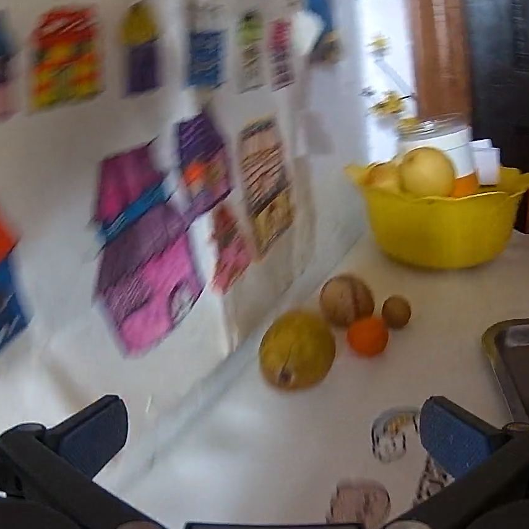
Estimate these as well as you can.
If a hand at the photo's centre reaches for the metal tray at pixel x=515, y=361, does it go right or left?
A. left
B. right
B.
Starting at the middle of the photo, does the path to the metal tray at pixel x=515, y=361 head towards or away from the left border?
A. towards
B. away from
B.
